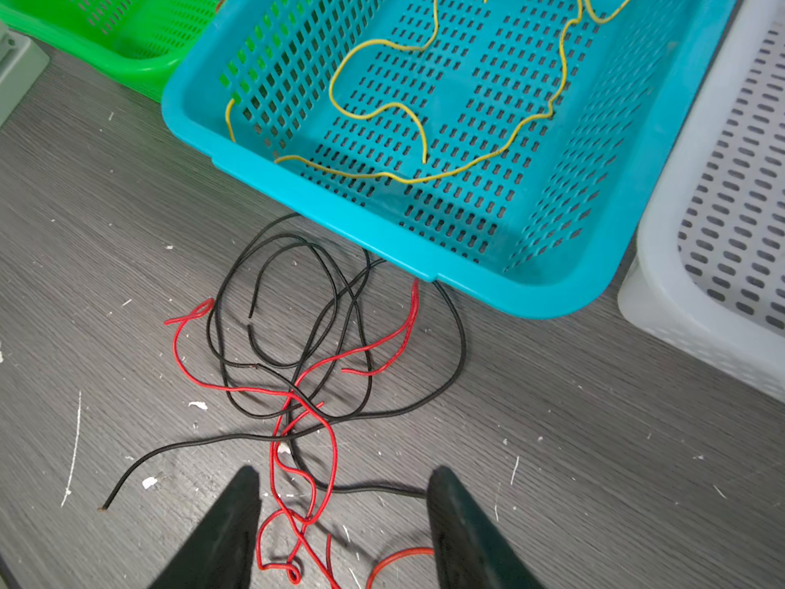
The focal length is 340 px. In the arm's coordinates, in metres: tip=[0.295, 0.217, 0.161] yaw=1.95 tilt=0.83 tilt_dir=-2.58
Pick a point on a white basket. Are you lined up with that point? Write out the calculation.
White basket: pixel (740, 286)
Going straight down, the gripper lands at: (394, 446)
Offset right in the image ≈ 0.223 m
Offset up in the image ≈ 0.091 m
Image right, in the arm's axes = (cos(yaw), sin(yaw)) = (cos(1.95), sin(1.95)) = (-0.370, 0.929)
Image up, in the arm's axes = (-sin(yaw), cos(yaw)) = (-0.929, -0.370)
Move = offset right × image right + offset up × image up = 0.223 × (-0.370, 0.929) + 0.091 × (-0.929, -0.370) = (-0.167, 0.173) m
New position = tip + move = (0.295, 0.217) + (-0.167, 0.173) = (0.128, 0.390) m
Length of the move = √((-0.167)² + 0.173²) = 0.240 m
Lined up (within 0.02 m)? 0.240 ≥ 0.02, so no
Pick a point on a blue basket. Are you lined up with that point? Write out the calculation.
Blue basket: pixel (515, 226)
Going straight down, the gripper lands at: (394, 446)
Offset right in the image ≈ 0.093 m
Offset up in the image ≈ 0.137 m
Image right, in the arm's axes = (cos(yaw), sin(yaw)) = (cos(1.95), sin(1.95)) = (-0.370, 0.929)
Image up, in the arm's axes = (-sin(yaw), cos(yaw)) = (-0.929, -0.370)
Move = offset right × image right + offset up × image up = 0.093 × (-0.370, 0.929) + 0.137 × (-0.929, -0.370) = (-0.162, 0.036) m
New position = tip + move = (0.295, 0.217) + (-0.162, 0.036) = (0.133, 0.253) m
Length of the move = √((-0.162)² + 0.036²) = 0.166 m
Lined up (within 0.02 m)? 0.166 ≥ 0.02, so no
